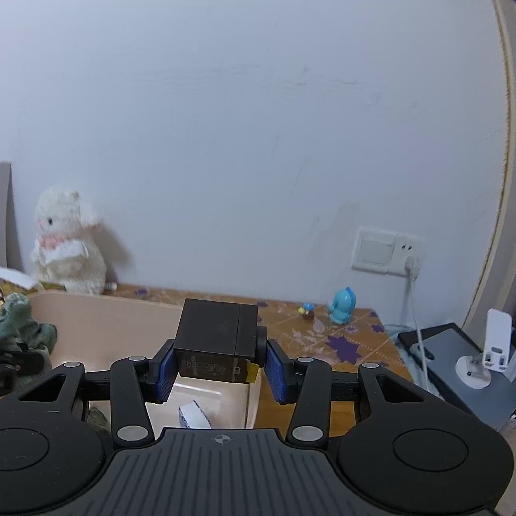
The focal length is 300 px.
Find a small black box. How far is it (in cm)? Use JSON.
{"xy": [216, 339], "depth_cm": 12.8}
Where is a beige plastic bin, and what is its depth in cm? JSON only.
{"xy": [101, 330], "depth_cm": 36.1}
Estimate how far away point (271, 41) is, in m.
0.406
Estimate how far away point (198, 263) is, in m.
0.603
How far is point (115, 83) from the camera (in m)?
0.457
